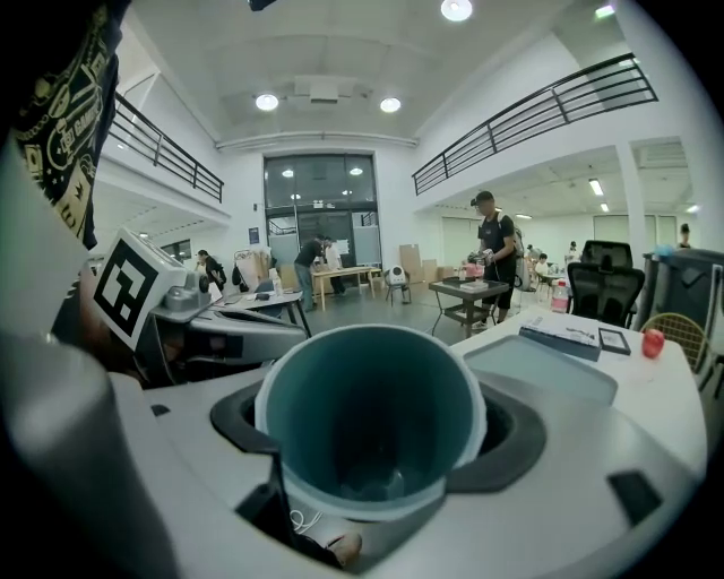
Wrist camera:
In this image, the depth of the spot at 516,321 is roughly 0.51 meters.
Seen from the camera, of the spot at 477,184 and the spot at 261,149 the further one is the spot at 261,149.
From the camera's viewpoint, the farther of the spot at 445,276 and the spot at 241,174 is the spot at 445,276.
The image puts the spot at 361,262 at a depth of 5.47 meters.
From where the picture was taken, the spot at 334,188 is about 4.86 meters away.
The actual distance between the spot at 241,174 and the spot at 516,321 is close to 6.29 meters.
